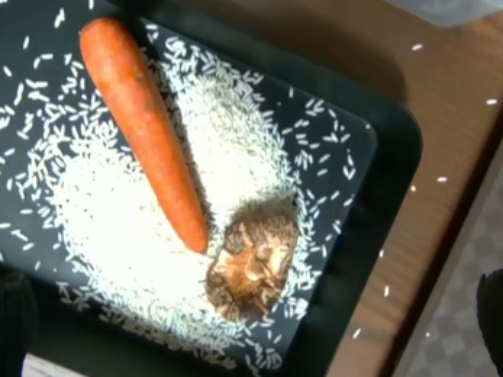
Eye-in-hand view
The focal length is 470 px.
Q1. Seen through the front of a slide of this image, which side holds the carrot, right or left?
A1. Left

Q2. Measuring x from the photo's centre, increasing to the right, is the carrot's horizontal error negative or positive?
A2. Negative

